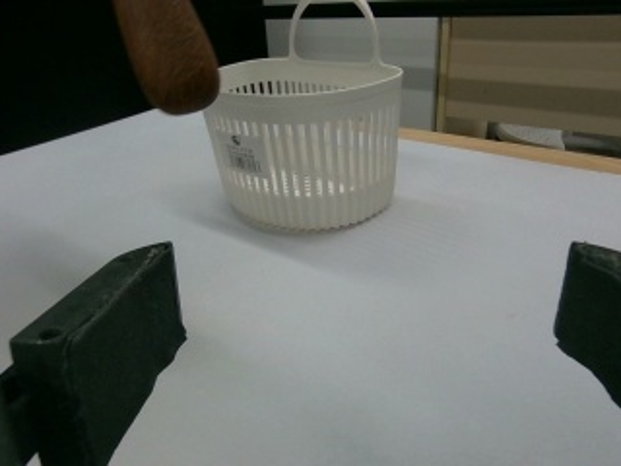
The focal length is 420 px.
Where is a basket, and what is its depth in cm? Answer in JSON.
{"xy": [303, 113], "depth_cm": 25.9}
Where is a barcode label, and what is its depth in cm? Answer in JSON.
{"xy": [245, 160], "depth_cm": 29.1}
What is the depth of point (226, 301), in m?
0.249
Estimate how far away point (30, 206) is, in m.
0.382
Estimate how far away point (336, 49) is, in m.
1.596
